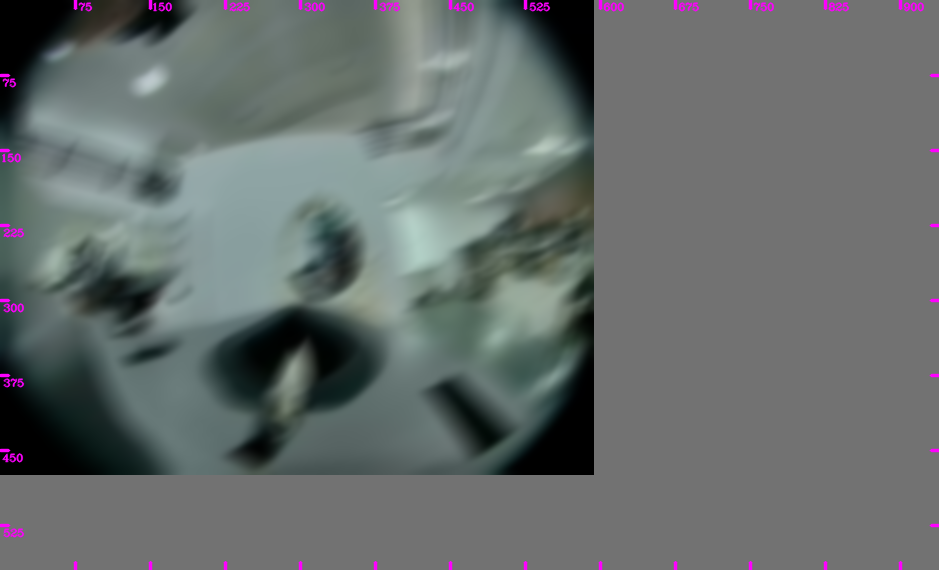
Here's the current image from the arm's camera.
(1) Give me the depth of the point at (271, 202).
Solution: I'd say 107 centimetres.
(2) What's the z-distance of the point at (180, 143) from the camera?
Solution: 318 centimetres or so.
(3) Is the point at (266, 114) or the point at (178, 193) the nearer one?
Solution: That's the point at (178, 193).
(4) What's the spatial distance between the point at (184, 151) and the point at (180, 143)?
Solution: Straight line: 73 centimetres.
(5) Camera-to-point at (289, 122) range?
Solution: It's roughly 414 centimetres from the lens.
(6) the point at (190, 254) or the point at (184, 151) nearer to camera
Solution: It looks like the point at (190, 254) is nearer.
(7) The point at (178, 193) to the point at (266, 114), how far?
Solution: The distance is about 378 centimetres.
